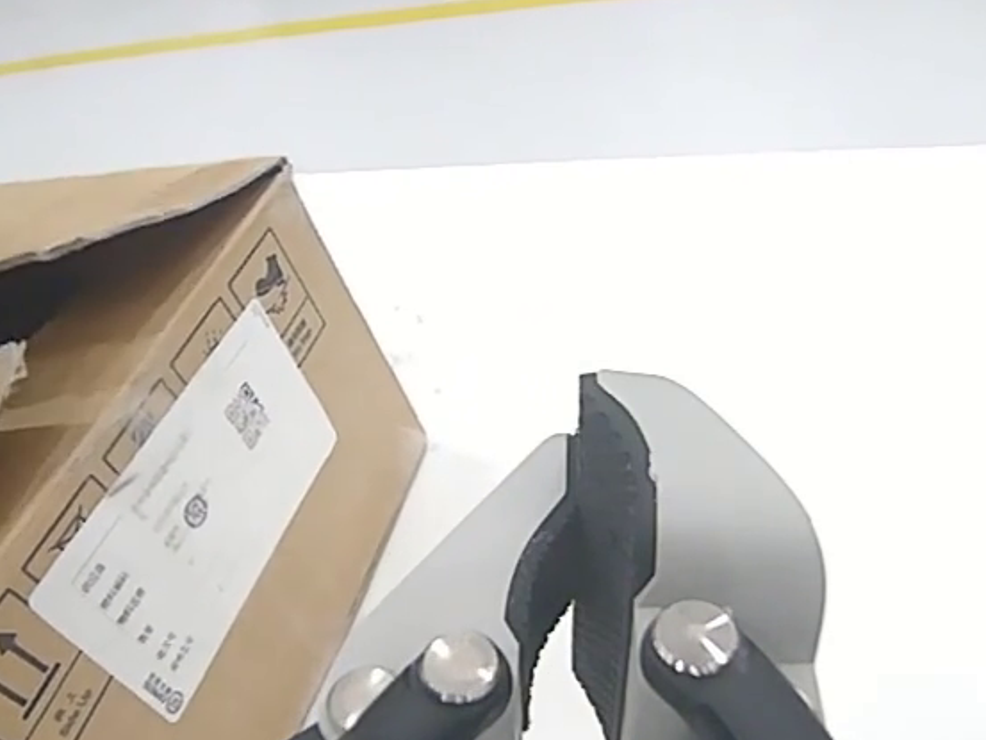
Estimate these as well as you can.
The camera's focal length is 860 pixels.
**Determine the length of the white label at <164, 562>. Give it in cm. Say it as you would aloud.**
Twelve centimetres

